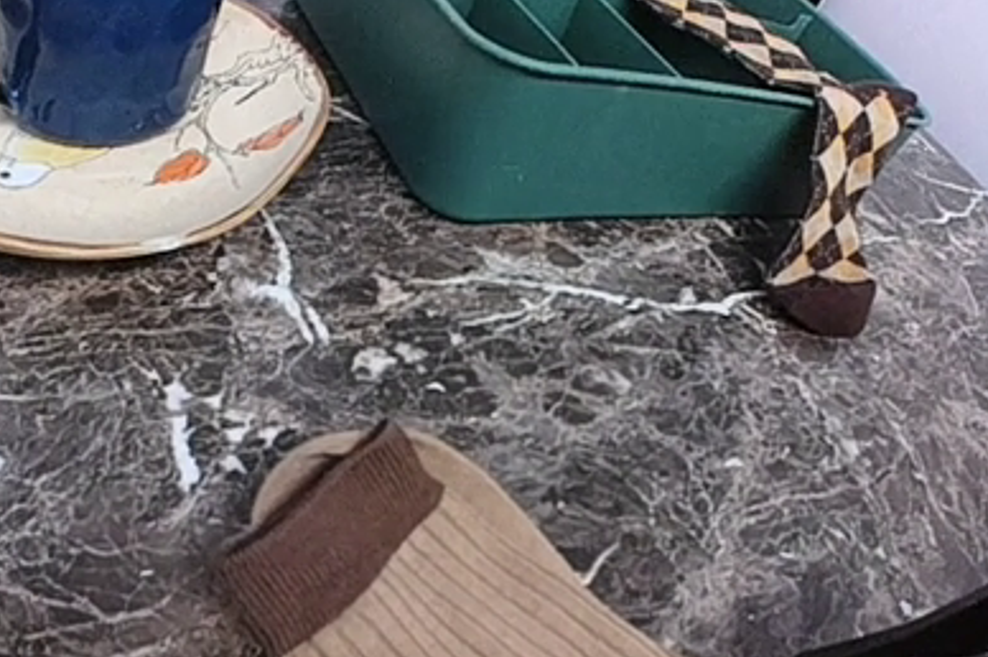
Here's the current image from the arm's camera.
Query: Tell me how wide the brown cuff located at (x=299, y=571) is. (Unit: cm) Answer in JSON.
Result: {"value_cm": 2.9}
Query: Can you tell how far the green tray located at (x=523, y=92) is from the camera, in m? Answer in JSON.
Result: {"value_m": 0.292}
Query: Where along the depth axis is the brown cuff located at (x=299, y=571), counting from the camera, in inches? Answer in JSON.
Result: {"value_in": 8.2}
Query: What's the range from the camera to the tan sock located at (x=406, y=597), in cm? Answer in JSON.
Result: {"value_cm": 22.3}
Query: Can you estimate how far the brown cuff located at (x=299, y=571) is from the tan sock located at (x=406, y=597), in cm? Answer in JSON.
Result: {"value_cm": 3.0}
